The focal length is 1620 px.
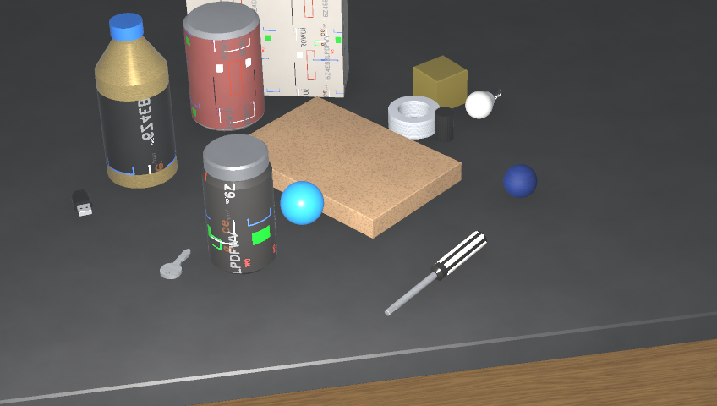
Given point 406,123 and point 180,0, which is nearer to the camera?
point 406,123

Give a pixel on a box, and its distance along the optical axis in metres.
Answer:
(355, 165), 1.519 metres

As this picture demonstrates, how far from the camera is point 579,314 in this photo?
1.363 m

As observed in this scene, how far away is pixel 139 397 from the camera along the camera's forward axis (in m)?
1.307

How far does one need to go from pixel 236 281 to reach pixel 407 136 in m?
0.274

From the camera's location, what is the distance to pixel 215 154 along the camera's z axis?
1.369m

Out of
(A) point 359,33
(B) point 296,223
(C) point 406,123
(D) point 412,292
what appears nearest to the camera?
(D) point 412,292

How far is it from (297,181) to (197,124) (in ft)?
0.568

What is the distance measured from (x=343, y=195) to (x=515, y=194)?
158 mm

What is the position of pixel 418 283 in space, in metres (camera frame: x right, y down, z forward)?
(0.052, 0.069, 1.384)

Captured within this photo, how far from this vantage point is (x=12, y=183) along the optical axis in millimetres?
1542

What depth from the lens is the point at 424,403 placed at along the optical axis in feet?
7.738

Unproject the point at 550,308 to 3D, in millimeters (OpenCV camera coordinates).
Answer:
(161, 89, 1370)

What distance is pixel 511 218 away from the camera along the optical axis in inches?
58.22

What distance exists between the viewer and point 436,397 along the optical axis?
237.0 centimetres

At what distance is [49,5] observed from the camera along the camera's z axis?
6.042 feet

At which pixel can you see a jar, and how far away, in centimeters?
[239, 204], 136.8 centimeters

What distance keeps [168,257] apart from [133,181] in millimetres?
119

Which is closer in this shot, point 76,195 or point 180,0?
point 76,195
